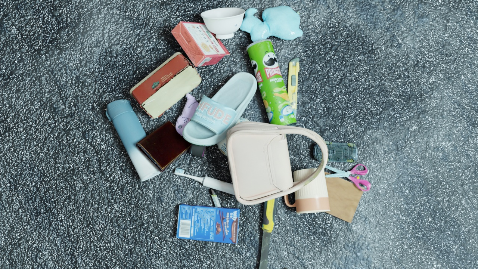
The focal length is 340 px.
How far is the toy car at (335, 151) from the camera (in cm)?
91.2
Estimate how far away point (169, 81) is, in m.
0.843
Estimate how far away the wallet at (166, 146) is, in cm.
87.8
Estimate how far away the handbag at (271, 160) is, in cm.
81.2
